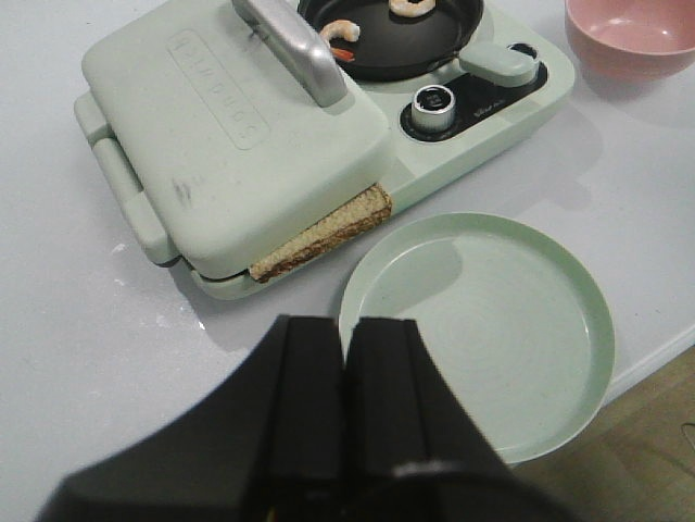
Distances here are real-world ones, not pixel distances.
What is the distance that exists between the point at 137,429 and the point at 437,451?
35.6cm

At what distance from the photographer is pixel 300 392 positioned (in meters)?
0.089

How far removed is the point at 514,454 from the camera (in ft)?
1.083

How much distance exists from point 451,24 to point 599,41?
12.8 cm

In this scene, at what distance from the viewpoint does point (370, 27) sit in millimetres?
501

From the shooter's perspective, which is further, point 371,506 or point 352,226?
point 352,226

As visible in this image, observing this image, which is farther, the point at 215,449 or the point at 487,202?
the point at 487,202

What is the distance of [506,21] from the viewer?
0.480 meters

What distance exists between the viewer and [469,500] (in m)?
0.063

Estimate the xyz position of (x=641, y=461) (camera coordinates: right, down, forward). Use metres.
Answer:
(0.568, 0.436, 1.042)

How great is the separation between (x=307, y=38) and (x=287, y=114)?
5.1cm

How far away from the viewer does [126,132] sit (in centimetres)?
39.6

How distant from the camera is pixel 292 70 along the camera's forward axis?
0.385 meters

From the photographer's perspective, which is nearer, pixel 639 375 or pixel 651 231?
pixel 639 375

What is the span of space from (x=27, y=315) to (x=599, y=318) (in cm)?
43.5

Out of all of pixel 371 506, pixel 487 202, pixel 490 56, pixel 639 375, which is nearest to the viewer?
pixel 371 506

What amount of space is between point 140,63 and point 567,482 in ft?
3.399

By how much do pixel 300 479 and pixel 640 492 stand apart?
3.877 feet

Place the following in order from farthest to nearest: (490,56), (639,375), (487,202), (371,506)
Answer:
(487,202), (490,56), (639,375), (371,506)

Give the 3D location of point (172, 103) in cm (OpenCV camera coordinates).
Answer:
(-13.1, -9.8, 39.6)

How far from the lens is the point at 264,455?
7.2 centimetres

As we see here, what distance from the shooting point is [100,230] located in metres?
0.474

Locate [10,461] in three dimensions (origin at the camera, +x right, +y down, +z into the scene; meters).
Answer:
(-0.234, 0.155, 0.370)
